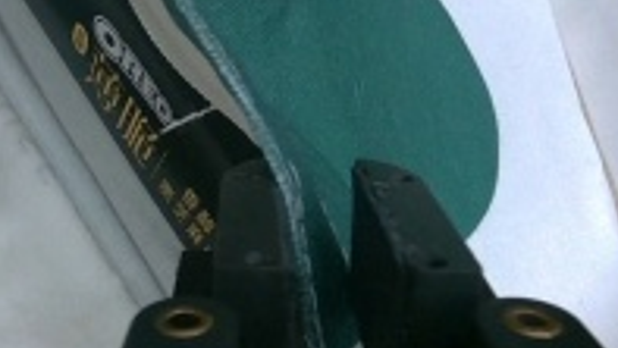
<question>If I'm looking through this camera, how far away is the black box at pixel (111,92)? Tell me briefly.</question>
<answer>The camera sees the black box at pixel (111,92) at a depth of 21 cm.</answer>
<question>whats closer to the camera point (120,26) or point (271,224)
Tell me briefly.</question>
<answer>Looking at point (120,26) and point (271,224), what sits nearer the lens is point (271,224).</answer>
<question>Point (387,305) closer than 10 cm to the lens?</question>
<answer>Yes.</answer>
